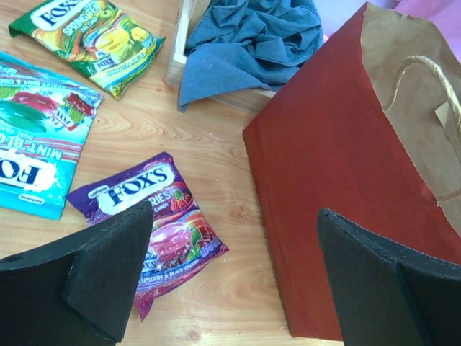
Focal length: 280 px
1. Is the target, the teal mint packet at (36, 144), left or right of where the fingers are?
Left.
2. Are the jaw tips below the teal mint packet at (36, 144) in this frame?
Yes.
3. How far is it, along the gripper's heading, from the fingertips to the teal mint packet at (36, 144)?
Around 0.132 m.
